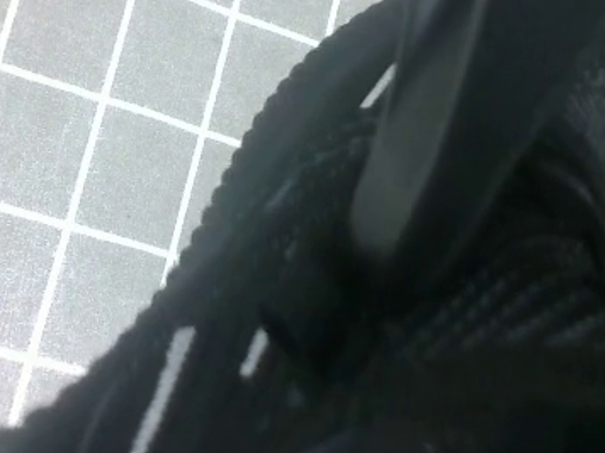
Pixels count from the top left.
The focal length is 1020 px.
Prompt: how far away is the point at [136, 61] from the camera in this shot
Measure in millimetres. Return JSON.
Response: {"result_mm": 375}

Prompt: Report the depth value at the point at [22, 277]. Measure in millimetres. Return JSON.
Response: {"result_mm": 353}

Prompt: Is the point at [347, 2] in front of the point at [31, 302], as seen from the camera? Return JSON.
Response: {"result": false}

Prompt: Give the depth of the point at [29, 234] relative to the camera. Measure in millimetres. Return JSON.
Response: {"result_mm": 355}

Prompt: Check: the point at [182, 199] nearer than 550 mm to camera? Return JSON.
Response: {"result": true}

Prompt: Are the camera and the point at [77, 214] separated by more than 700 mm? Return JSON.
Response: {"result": false}

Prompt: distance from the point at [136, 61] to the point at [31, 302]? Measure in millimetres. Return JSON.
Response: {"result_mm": 96}

